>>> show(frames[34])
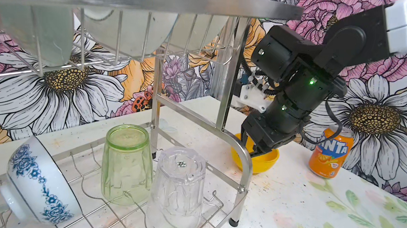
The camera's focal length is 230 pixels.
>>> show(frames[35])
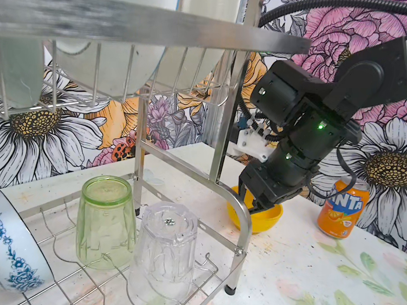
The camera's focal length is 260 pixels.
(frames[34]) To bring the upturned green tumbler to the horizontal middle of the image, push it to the right.
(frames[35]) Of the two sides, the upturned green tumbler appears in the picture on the left.
